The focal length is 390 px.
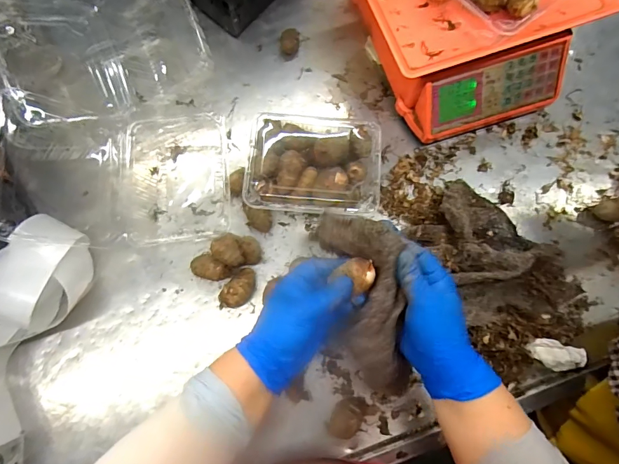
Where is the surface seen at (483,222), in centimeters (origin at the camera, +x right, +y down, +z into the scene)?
(23.2, -1.3, 51.9)

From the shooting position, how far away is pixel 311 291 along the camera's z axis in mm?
378

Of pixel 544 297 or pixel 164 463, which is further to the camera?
pixel 544 297

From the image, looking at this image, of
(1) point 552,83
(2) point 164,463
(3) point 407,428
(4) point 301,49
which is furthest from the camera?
(4) point 301,49

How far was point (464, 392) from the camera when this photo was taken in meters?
0.343

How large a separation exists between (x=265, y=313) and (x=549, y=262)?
0.390 meters

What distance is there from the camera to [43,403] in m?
0.490

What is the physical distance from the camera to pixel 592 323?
20.60 inches

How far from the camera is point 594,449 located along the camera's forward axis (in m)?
0.478

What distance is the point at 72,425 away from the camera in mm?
485

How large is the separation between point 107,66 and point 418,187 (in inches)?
18.98

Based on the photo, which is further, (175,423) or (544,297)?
(544,297)

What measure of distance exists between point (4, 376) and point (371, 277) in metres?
0.477

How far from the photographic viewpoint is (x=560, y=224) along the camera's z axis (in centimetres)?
55.1

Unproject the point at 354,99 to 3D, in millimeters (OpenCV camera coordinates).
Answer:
(68, -201, 592)

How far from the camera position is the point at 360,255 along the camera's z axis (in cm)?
38.0

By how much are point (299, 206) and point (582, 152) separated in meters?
0.433

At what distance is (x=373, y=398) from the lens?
0.497 metres

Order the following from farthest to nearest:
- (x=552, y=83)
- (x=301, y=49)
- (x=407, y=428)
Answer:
(x=301, y=49)
(x=552, y=83)
(x=407, y=428)

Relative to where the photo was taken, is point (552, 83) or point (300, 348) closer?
point (300, 348)

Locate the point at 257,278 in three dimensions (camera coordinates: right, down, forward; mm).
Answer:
(-72, 64, 533)

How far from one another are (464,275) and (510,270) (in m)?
0.057

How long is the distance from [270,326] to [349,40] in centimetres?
48.1
